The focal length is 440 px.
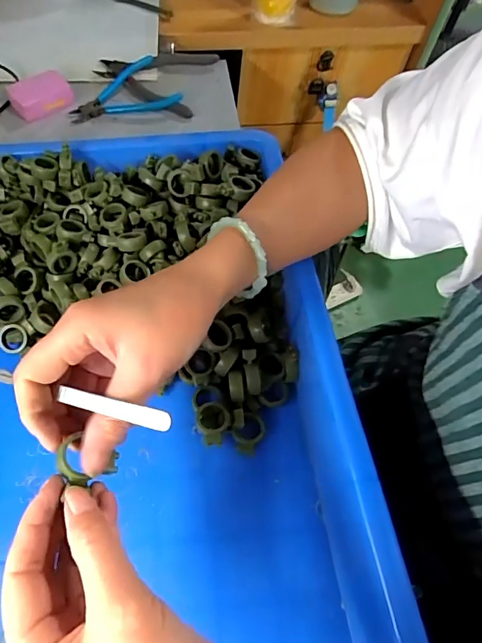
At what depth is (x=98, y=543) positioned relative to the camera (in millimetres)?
199

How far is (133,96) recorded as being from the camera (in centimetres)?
59.0

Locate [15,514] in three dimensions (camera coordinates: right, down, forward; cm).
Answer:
(-16.9, 14.4, 31.5)

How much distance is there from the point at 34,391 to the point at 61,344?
0.032 meters

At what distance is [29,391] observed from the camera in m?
0.232

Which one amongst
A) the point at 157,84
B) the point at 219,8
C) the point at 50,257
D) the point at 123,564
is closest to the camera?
the point at 123,564

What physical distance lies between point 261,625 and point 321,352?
19.2 cm

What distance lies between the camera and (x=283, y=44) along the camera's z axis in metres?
0.725

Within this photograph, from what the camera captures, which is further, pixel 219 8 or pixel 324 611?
pixel 219 8

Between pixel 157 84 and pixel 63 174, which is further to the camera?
pixel 157 84

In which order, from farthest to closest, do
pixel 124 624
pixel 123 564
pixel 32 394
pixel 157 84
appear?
pixel 157 84 → pixel 32 394 → pixel 123 564 → pixel 124 624

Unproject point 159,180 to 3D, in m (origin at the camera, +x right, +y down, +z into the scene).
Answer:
(-0.080, -0.136, 0.409)

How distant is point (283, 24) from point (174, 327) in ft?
2.281

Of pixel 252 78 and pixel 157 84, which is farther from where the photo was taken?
pixel 252 78

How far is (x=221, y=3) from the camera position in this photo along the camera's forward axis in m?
0.753

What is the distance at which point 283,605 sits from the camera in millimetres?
315

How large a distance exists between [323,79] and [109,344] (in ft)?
2.432

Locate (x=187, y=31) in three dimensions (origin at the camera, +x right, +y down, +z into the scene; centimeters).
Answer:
(-8.9, -47.0, 68.8)

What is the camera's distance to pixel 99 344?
236 mm

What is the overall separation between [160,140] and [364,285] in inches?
39.68

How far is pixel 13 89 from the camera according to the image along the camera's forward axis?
54.8cm

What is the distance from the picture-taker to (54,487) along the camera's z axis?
224 mm

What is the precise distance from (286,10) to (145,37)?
234mm
